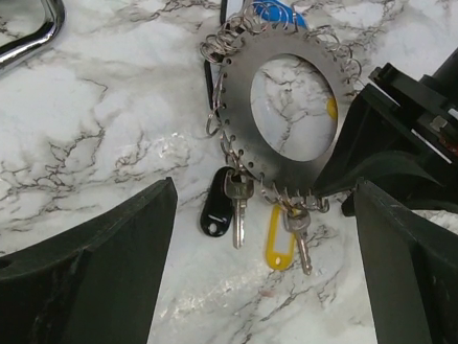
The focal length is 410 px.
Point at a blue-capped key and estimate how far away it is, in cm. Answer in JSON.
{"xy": [273, 10], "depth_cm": 33.4}
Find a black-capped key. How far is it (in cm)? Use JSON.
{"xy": [220, 209], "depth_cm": 27.2}
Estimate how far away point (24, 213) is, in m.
0.215
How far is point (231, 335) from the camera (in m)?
0.261
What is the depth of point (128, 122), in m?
0.255
